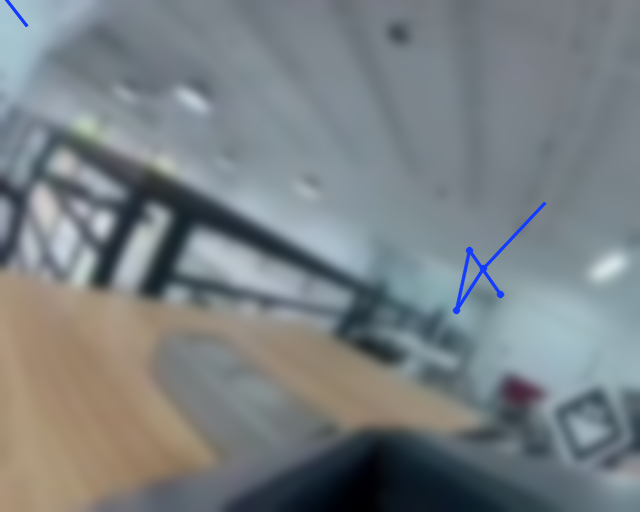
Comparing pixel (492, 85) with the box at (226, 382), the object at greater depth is pixel (492, 85).
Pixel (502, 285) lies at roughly 509 centimeters from the camera.
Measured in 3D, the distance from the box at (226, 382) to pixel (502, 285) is 588 centimeters.
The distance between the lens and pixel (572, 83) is 202 centimeters.
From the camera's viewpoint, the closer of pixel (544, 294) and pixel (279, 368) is pixel (279, 368).
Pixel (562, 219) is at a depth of 408 centimeters.
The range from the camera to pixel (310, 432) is 32 centimeters.
